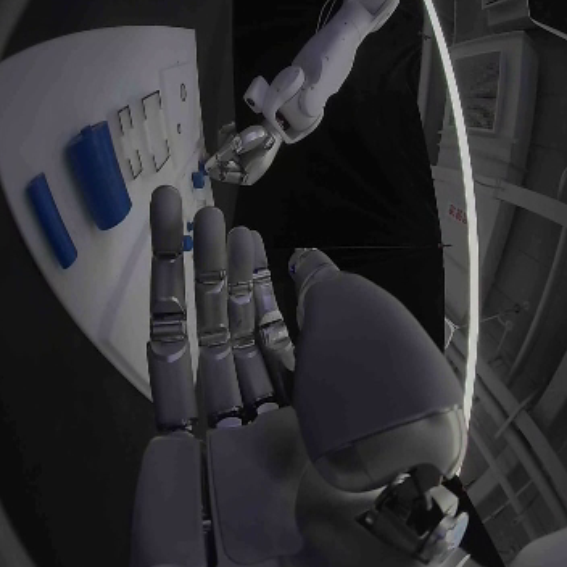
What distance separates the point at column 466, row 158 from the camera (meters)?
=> ~1.031 m.
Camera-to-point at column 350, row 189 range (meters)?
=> ~0.779 m.
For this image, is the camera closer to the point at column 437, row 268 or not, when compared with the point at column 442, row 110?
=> Yes.
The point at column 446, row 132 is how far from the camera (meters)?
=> ~2.193 m.
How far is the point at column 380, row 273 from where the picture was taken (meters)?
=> ~0.783 m.
